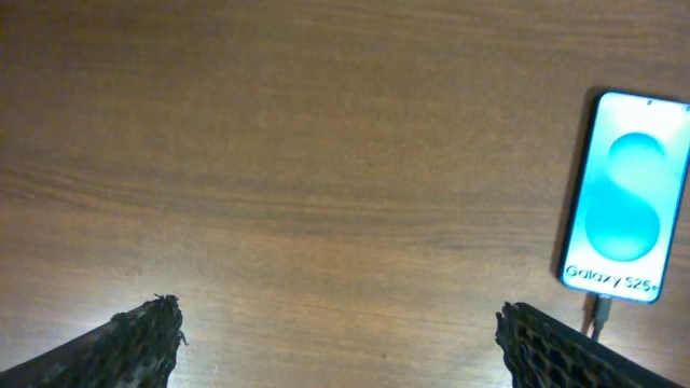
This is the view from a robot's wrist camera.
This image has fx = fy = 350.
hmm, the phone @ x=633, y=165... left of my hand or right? right
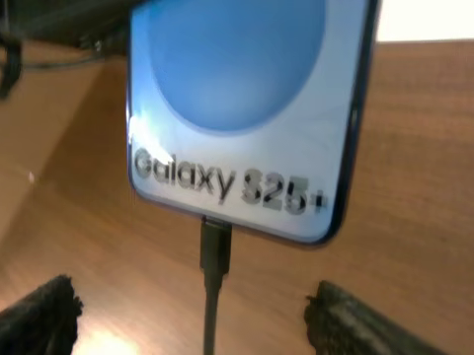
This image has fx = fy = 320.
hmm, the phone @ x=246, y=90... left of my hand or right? right
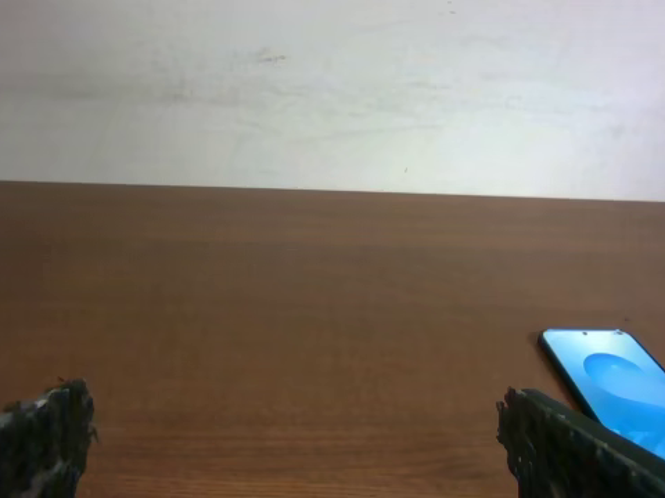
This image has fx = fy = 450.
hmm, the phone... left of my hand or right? right
